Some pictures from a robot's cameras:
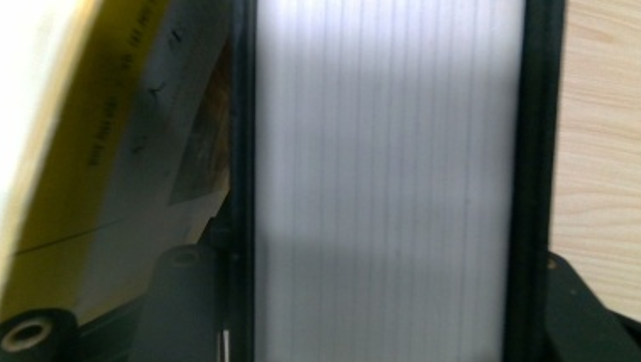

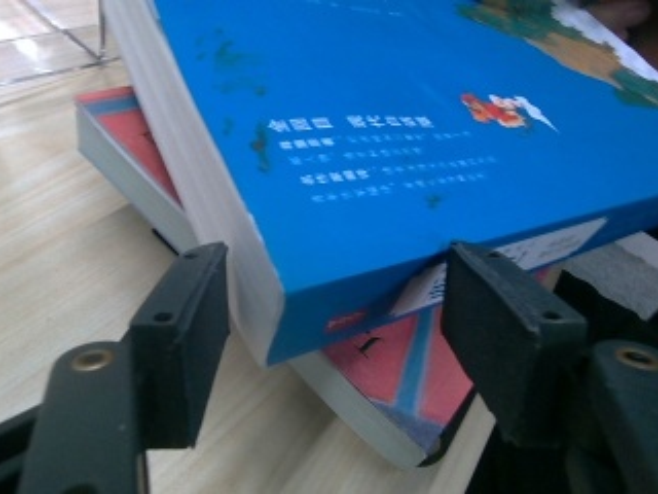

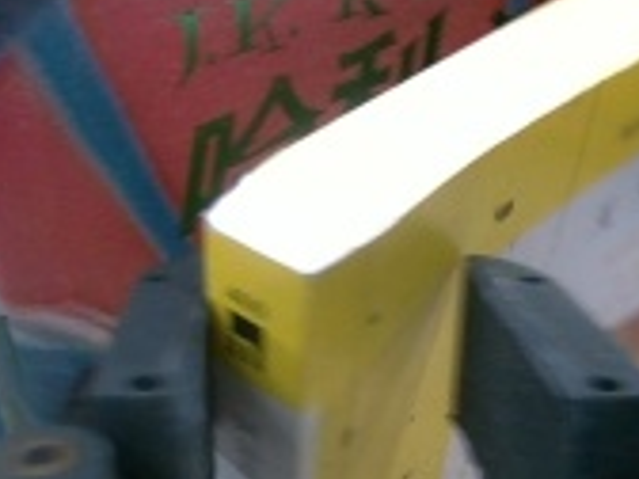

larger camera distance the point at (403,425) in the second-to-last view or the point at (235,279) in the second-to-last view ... point at (403,425) in the second-to-last view
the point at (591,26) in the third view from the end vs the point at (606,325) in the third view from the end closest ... point at (606,325) in the third view from the end
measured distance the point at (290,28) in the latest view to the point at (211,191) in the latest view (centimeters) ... 2.6
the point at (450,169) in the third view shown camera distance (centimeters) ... 8.9
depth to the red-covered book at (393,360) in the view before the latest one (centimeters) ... 15.3
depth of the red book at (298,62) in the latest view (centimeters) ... 12.4
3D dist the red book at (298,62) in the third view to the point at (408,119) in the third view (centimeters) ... 3.4
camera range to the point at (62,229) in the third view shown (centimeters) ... 10.7
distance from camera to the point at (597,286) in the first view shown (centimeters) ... 28.7
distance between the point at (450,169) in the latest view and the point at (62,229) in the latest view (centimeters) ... 5.1
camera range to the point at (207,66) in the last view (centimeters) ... 11.3
